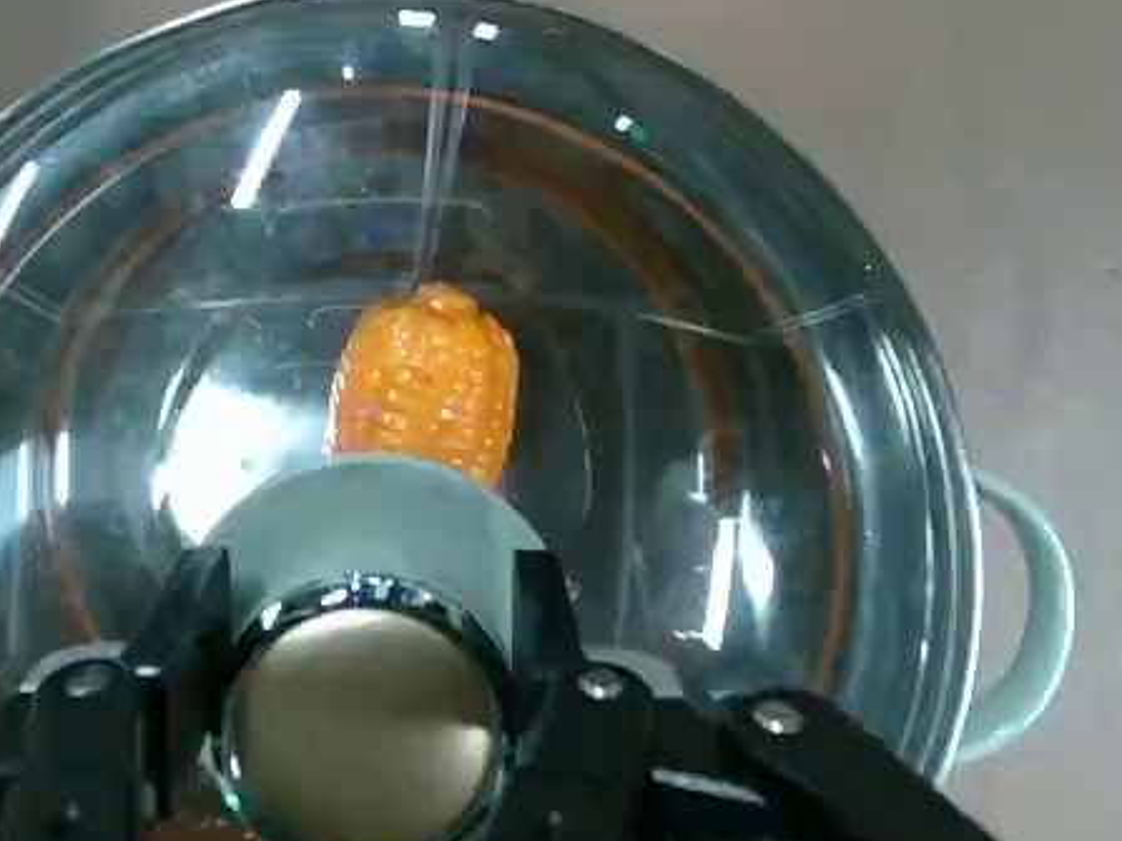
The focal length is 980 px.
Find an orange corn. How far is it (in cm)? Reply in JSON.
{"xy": [425, 387], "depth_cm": 25.4}
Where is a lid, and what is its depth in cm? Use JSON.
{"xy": [89, 337], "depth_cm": 23.9}
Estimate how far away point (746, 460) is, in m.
0.238
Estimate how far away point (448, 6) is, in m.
0.206
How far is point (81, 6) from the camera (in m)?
0.321
